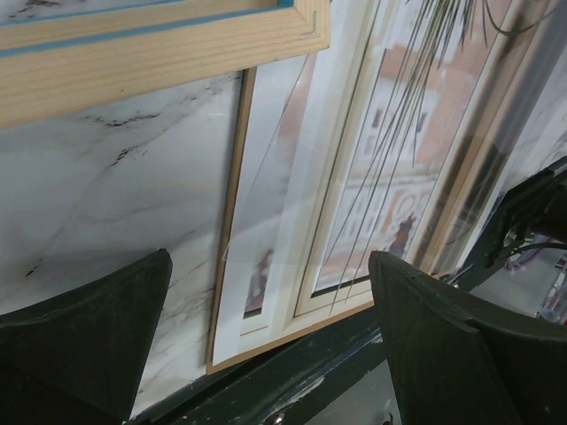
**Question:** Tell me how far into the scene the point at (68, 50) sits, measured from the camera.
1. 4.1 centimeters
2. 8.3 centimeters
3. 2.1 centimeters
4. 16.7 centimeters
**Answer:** 2

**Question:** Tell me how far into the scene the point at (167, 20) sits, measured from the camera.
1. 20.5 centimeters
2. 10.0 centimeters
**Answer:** 2

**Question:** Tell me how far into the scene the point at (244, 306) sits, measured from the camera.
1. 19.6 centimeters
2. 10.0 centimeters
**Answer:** 1

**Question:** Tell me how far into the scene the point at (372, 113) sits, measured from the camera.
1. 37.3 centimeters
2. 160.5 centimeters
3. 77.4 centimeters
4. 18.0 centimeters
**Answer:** 4

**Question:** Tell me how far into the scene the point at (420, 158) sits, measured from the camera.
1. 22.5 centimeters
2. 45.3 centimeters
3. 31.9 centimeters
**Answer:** 1

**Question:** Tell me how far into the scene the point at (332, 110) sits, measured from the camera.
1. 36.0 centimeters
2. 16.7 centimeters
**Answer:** 2

